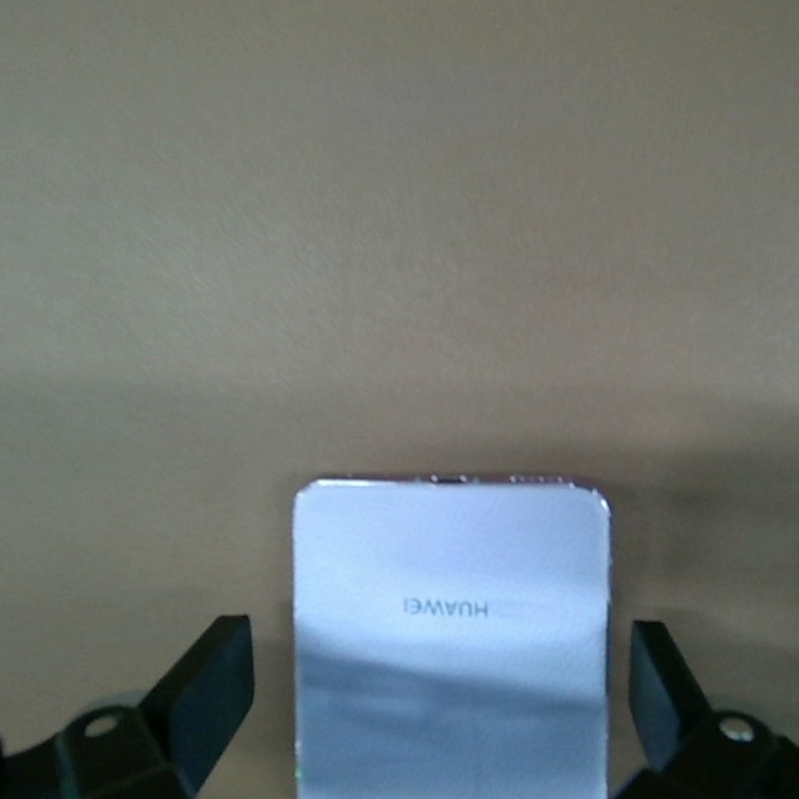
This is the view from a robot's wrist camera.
The distance from the fingertips to the phone near (450, 595) is 0.9 inches.
